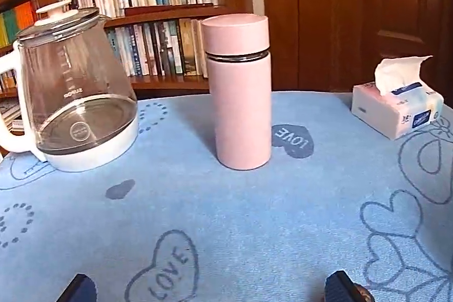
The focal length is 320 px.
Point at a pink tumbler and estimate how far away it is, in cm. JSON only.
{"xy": [237, 41], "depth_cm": 26.0}
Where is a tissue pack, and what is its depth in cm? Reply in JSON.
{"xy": [396, 104], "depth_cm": 35.1}
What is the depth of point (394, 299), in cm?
20.6
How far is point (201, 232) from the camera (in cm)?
28.2
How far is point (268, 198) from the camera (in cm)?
30.9
